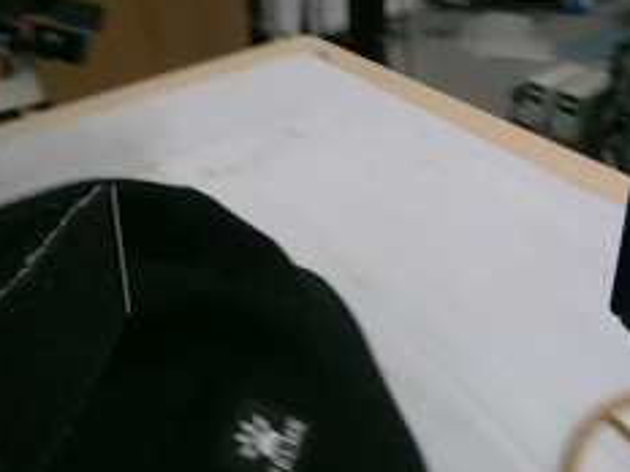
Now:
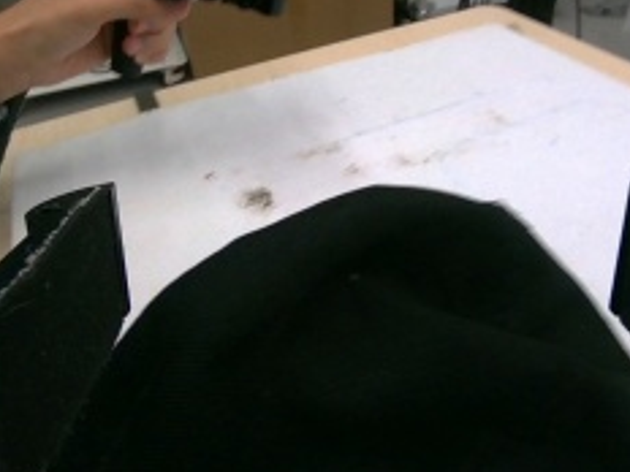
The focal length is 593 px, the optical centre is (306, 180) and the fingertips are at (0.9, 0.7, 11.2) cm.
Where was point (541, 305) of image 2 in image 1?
[221, 252]
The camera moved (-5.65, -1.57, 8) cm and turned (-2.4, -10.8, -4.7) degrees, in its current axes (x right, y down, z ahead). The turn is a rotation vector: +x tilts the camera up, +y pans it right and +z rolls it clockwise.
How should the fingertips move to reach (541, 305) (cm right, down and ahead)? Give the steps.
Same point in image 1: (221, 252)
Lens distortion: small
Corrected for the turn = (221, 252) rotated by (2.4, 10.8, 4.7) degrees = (329, 224)
Disparity in x = 329 - 541 = -212 px
Pixels from centre = 329 - 306 = 23 px
Depth = (focal length * move right - pixels from centre * move ahead) / disparity = (593 * (-5.65) - 23 * 8) / (-212) = (-3350.45 - 184) / (-212) = -3534.45 / (-212) = 16.7 cm
Right of the camera = (x - centre x) * depth / focal length = (541 - 306) * 16.7 / 593 = 6.6 cm
Down from the camera = (y - centre y) * depth / focal length = (305 - 180) * 16.7 / 593 = 3.5 cm
Offset = (right, down, depth) - fingertips = (6.6, 3.5, 16.7) - (0.9, 0.7, 11.2) = (5.7, 2.8, 5.5) cm
Would closing now pinch that exact spot? no
